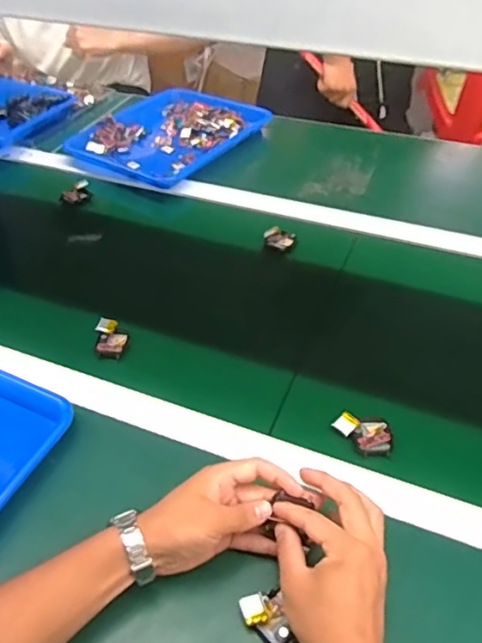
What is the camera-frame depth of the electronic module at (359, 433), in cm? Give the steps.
Edge pixels: (331, 427), (393, 440)
Real span parallel to the image plane ≈ 6.4 cm
Apparent span = √((393 − 331)² + (440 − 427)²) = 63 px
Focal length ≈ 570 px
Depth = focal length × real span / apparent span = 570 × 6.4 / 63 = 57.9 cm
